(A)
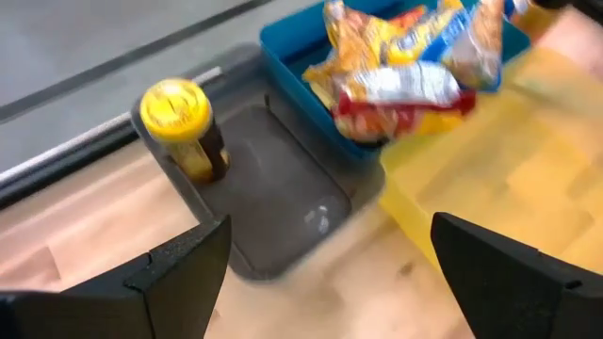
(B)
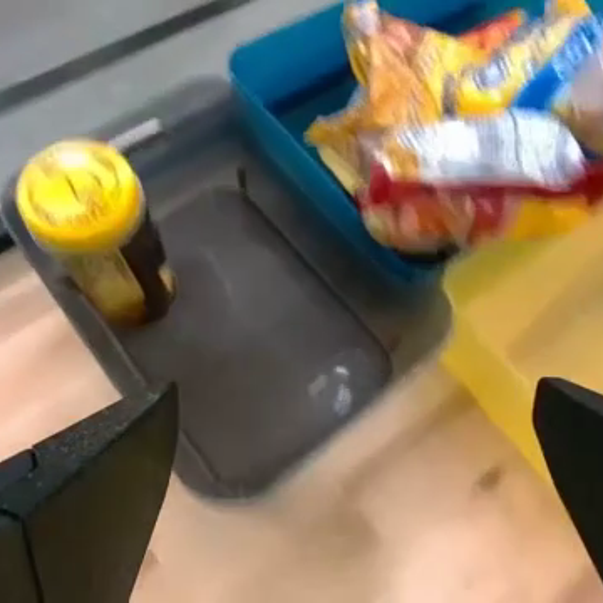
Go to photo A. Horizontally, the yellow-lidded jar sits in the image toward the left.
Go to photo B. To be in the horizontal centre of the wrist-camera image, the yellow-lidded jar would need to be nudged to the right.
